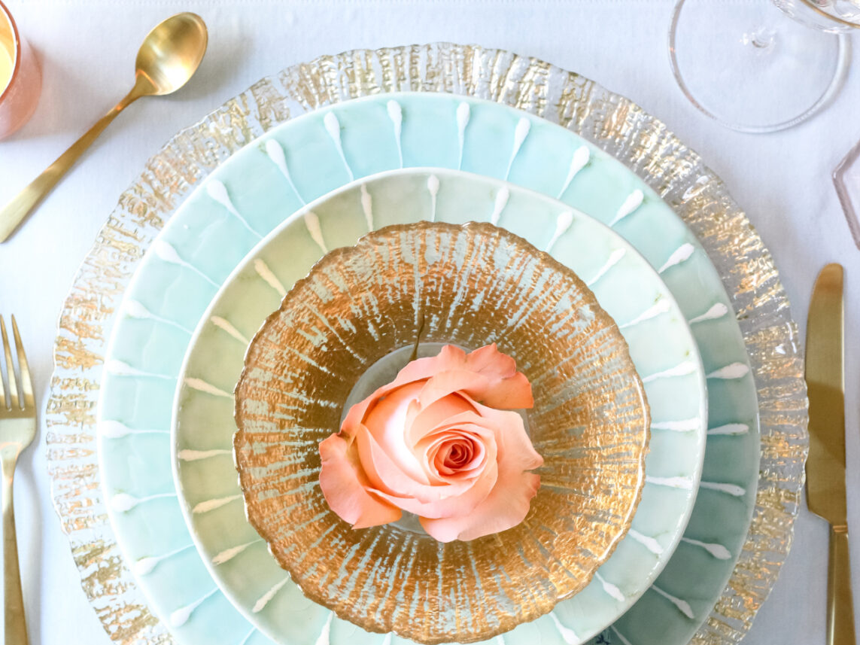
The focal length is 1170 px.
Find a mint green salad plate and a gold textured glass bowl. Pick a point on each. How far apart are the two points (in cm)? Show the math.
Mint green salad plate: pixel (287, 191), depth ≈ 48.2 cm
Gold textured glass bowl: pixel (433, 316), depth ≈ 47.4 cm
Difference in the image plane ≈ 8.0 cm
Depth difference = 48.2 − 47.4 = 0.8 cm
Distance = √(difference in the image plane² + depth difference²) = √(8.0² + 0.8²) = 8.0 cm
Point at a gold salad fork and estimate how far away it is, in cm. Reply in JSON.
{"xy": [7, 450], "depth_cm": 53.6}
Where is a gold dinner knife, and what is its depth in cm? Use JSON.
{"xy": [831, 512], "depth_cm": 53.5}
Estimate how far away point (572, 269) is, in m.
0.450
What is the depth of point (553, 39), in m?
0.545
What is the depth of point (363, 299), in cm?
45.4
